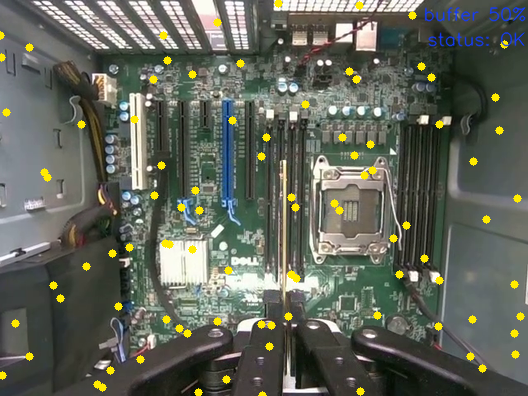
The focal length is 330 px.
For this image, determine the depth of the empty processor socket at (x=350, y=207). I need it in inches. 12.1 in
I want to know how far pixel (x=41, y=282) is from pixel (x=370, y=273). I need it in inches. 10.6 in
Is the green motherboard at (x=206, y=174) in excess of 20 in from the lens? no
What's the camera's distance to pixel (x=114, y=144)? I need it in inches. 11.9 in
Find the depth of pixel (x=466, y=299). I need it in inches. 11.0 in
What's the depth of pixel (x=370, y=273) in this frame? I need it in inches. 12.4 in
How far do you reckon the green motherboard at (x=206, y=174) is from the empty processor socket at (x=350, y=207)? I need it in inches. 5.5 in
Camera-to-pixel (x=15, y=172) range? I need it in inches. 8.0 in
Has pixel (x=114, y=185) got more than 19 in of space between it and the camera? no
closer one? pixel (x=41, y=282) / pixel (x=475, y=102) pixel (x=41, y=282)
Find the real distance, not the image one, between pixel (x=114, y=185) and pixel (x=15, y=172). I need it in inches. 3.8 in
